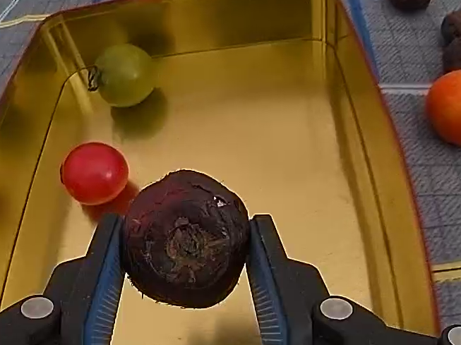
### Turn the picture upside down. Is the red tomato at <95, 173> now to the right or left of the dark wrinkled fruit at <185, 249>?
right

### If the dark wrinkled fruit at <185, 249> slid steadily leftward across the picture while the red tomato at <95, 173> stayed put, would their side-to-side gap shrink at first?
yes

